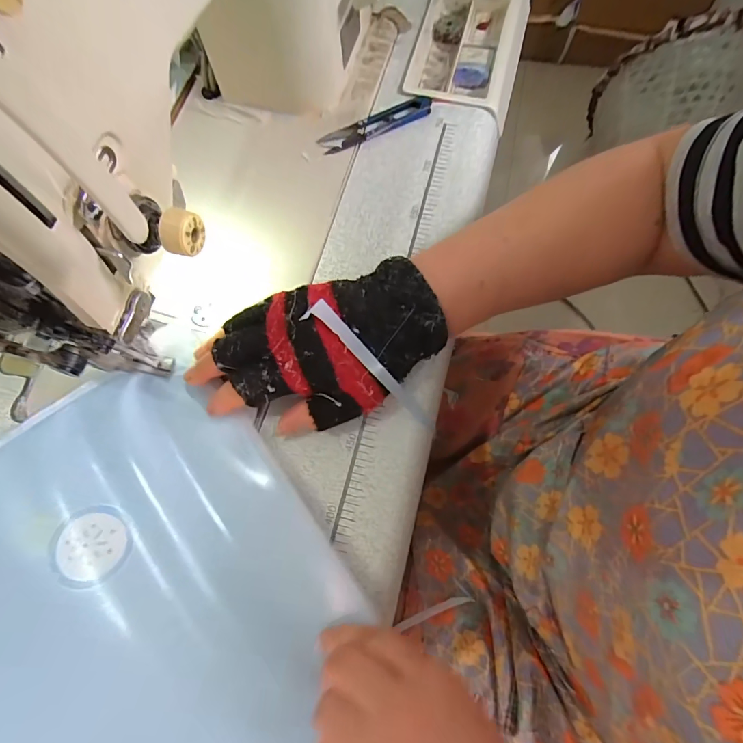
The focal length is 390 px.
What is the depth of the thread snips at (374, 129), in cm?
35.0
